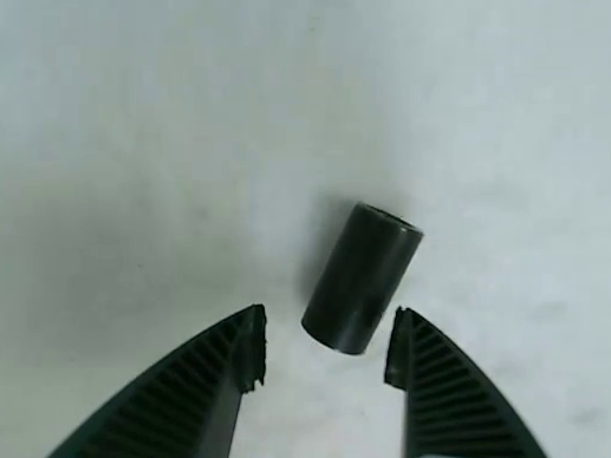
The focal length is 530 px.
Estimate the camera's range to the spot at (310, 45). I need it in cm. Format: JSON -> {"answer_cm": 13.1}
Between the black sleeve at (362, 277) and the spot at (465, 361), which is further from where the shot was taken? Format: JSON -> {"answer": "black sleeve at (362, 277)"}
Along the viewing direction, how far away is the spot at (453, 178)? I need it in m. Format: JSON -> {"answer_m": 0.137}
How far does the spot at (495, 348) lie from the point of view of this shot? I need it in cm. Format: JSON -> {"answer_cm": 14.6}
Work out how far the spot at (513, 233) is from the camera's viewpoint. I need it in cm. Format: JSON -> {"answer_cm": 14.0}
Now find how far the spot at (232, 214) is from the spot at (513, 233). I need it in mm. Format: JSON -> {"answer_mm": 73}
